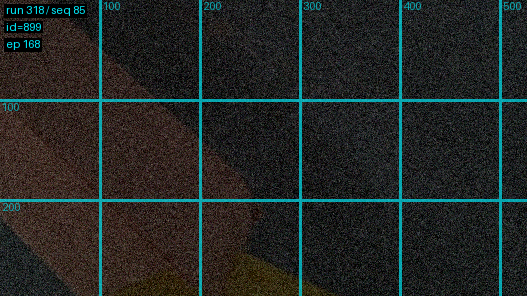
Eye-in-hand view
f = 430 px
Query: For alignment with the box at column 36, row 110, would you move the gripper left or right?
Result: Left
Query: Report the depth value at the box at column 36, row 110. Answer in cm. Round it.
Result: 9 centimetres
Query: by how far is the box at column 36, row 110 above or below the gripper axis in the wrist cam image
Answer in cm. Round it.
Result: 4 centimetres up
